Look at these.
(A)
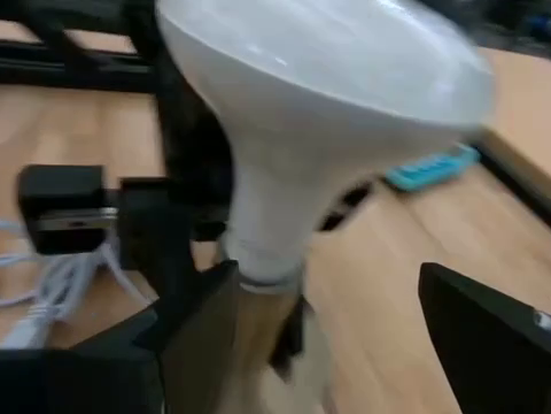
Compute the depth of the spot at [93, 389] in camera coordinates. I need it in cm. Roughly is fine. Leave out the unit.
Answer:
4
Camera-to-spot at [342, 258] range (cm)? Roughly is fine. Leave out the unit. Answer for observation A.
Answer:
32
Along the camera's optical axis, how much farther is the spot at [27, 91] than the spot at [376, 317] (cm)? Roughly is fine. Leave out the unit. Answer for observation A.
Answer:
14
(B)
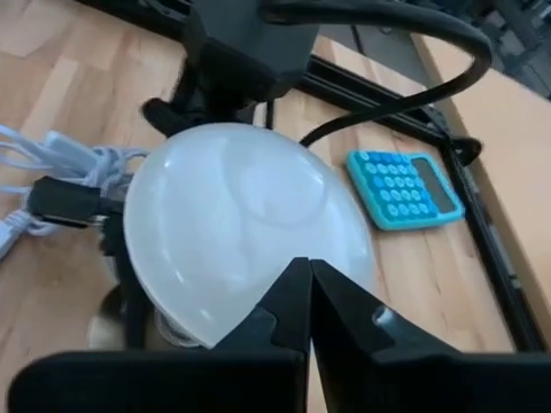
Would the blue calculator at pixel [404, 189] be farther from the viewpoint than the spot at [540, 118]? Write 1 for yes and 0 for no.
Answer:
0
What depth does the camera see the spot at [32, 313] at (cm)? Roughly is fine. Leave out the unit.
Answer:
22
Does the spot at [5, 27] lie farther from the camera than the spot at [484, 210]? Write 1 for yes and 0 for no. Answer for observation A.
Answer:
1
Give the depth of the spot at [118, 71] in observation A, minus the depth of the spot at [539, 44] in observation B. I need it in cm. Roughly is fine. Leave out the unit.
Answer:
-219
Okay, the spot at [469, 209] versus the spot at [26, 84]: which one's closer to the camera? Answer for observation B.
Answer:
spot at [26, 84]
